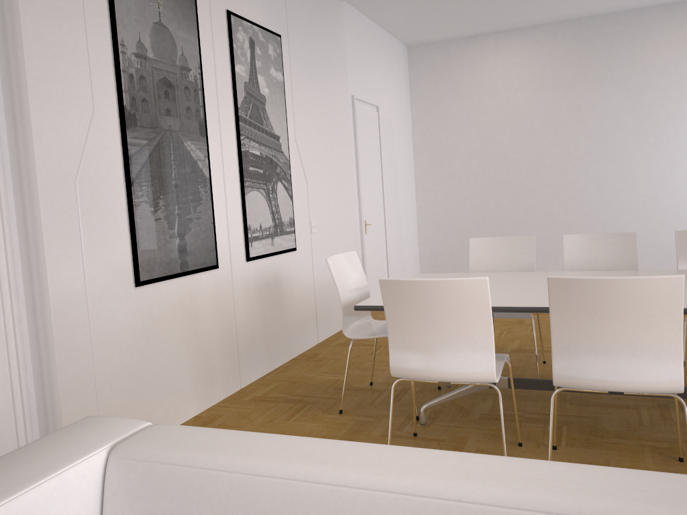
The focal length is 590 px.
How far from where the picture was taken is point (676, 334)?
2.24 metres

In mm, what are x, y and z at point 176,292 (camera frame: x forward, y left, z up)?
(3576, 1002, -287)

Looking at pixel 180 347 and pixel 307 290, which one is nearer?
pixel 180 347

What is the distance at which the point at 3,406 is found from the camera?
269cm

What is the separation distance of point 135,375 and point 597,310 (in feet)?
7.72

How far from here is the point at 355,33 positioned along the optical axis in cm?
696

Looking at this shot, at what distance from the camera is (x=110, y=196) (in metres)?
3.11

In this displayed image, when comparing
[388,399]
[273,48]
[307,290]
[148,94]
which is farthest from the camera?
[307,290]

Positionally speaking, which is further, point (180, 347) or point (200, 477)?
point (180, 347)

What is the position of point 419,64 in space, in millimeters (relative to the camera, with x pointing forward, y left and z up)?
(8890, -1138, 2696)

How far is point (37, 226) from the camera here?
273cm

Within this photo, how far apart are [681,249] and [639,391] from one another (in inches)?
78.9

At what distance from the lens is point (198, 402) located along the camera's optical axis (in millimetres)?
3733

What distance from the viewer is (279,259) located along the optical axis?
15.6 feet

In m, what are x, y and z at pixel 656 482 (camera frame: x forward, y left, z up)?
(0.83, -0.44, -0.33)

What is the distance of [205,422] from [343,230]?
9.32 feet

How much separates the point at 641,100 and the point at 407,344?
6733mm

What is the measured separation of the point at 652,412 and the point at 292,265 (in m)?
2.81

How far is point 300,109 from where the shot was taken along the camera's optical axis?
519 cm

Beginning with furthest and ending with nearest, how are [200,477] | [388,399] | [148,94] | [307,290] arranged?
1. [307,290]
2. [388,399]
3. [148,94]
4. [200,477]

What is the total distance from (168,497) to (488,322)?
68.3 inches

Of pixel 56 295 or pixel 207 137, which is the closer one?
pixel 56 295

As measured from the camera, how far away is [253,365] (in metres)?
4.34
